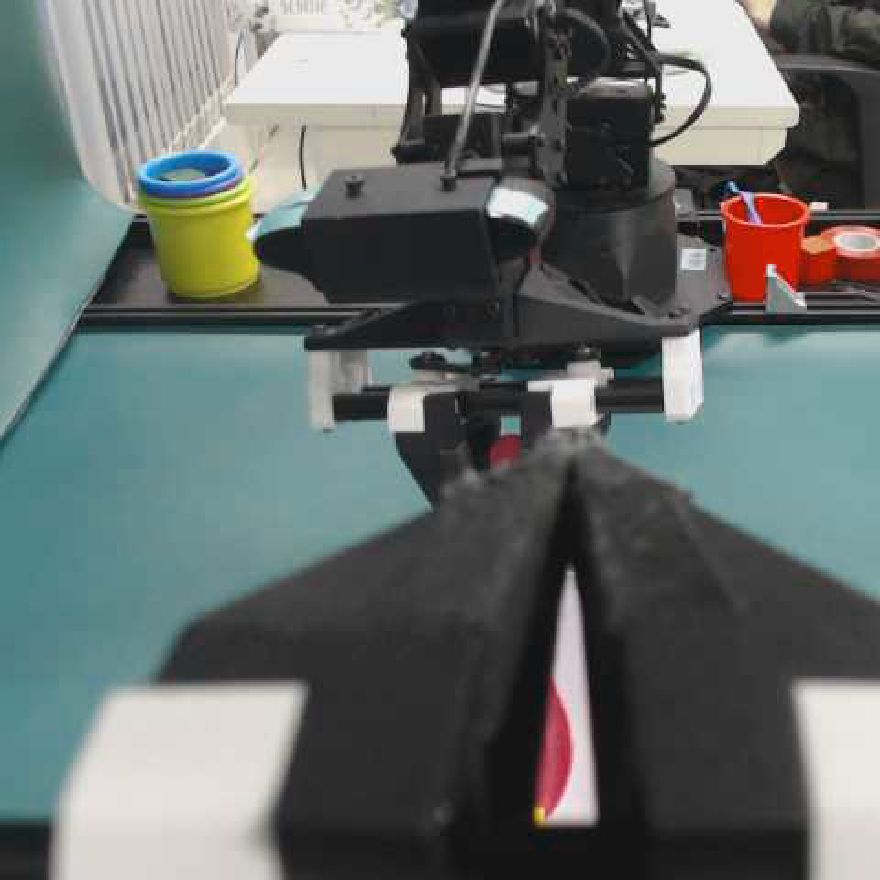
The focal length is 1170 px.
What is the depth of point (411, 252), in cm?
37.9
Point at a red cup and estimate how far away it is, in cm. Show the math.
Position in the image: (761, 244)
Opposite edges: (725, 247), (802, 247)
Span in the image = 802 - 725 = 77 px
True span ≈ 5.6 cm
Distance from the camera = focal length · true span / span in the image = 1170 · 5.6 / 77 = 85.1 cm
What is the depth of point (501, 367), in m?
0.48
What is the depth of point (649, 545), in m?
0.08
